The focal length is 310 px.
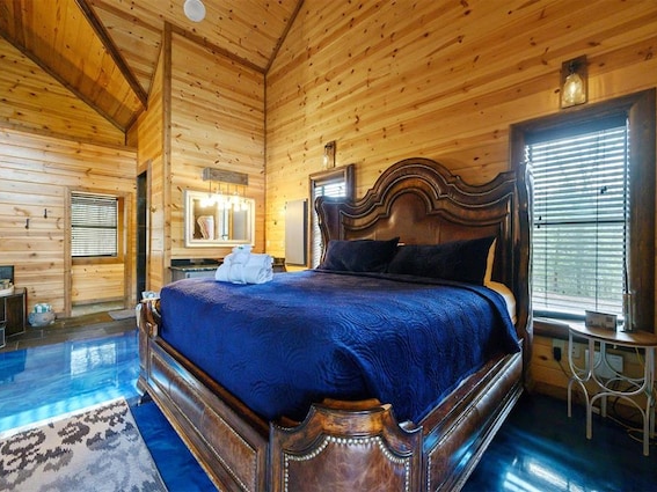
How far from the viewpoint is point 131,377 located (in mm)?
2641

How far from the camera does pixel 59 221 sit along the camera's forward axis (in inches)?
187

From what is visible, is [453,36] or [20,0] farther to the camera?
[20,0]

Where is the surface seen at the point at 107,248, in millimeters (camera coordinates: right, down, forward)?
(-4002, 42, 5504)

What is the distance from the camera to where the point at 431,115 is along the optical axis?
306 centimetres

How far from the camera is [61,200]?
477 centimetres

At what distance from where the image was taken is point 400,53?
3304 millimetres

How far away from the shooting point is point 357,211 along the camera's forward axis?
350 cm

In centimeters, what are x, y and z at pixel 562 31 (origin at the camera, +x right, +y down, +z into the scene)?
(172, -157, 228)

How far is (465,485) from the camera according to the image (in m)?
1.51

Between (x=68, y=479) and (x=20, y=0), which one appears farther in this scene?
(x=20, y=0)

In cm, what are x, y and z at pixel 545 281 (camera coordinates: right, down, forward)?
(171, 28, 246)

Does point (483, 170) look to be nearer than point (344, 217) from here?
Yes

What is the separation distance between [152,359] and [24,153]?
454cm

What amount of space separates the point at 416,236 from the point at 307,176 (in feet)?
6.72

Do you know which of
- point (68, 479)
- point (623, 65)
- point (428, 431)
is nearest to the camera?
point (428, 431)

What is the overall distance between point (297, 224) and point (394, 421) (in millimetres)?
3623

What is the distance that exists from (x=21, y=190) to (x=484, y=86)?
20.0ft

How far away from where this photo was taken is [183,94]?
415 centimetres

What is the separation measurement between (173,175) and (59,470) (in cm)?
336

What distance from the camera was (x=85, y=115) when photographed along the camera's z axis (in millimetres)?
5235

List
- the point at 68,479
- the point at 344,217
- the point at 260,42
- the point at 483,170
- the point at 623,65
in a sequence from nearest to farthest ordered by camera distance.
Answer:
the point at 68,479
the point at 623,65
the point at 483,170
the point at 344,217
the point at 260,42

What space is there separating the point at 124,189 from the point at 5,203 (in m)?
1.51
